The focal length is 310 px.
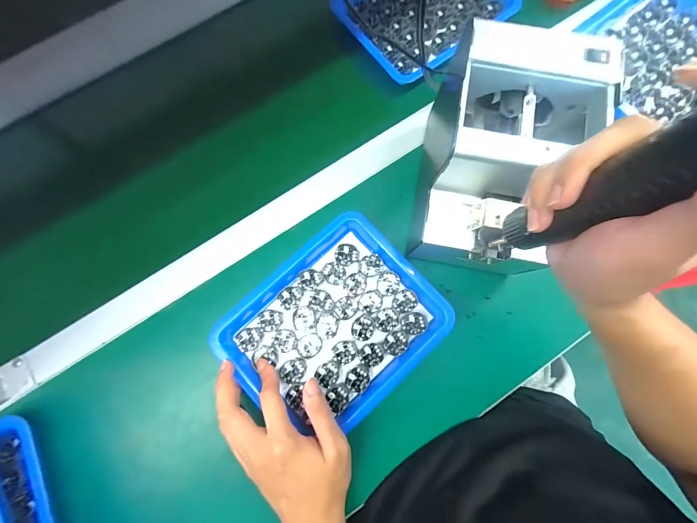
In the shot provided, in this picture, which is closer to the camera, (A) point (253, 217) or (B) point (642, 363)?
(B) point (642, 363)

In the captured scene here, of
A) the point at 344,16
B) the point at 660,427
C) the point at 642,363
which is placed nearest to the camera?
the point at 642,363

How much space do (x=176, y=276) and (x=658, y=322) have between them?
446 mm

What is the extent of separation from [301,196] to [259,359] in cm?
20.6

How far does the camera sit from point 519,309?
0.351m

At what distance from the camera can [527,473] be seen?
0.825 feet

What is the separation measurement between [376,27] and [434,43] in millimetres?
82

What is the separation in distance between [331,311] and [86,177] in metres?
1.044

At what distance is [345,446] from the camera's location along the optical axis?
281 mm

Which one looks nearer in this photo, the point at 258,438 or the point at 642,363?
the point at 642,363

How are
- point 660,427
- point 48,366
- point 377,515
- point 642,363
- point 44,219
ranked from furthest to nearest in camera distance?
point 44,219
point 48,366
point 377,515
point 660,427
point 642,363

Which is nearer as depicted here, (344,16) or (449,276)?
(449,276)

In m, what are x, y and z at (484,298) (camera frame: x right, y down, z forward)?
(0.158, 0.043, 0.360)

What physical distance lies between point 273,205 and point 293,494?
0.992ft

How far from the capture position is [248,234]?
1.264 ft

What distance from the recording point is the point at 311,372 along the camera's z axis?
0.333m

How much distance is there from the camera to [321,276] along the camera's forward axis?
351mm

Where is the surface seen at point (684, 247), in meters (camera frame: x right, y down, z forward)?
(0.138, -0.006, 0.127)

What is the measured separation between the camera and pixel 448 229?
291 millimetres

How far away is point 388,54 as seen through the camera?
0.422 meters

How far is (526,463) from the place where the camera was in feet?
0.871

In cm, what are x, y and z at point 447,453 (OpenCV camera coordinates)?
(9.6, 18.6, 30.0)

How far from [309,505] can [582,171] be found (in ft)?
1.068
